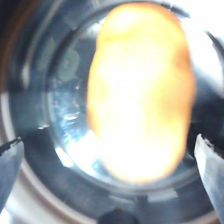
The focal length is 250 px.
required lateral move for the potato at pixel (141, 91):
right
